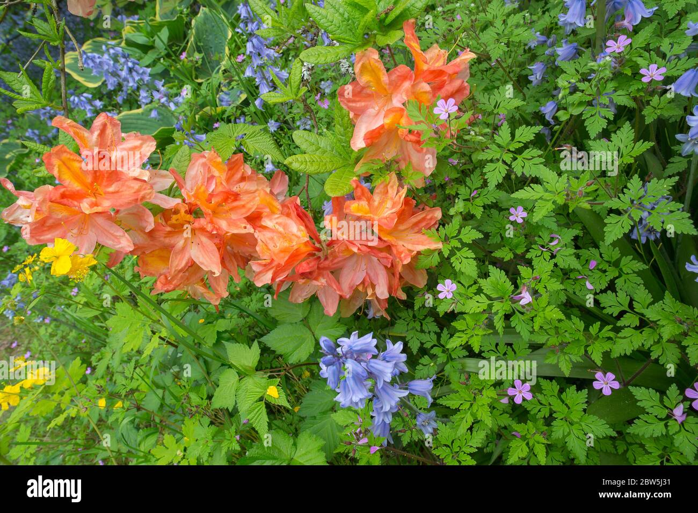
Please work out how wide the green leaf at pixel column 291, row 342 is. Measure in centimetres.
3.0 centimeters.
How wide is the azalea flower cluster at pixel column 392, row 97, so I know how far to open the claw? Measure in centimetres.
9.3 centimeters.
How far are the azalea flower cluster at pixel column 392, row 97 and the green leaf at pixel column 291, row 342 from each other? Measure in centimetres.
19.0 centimeters.
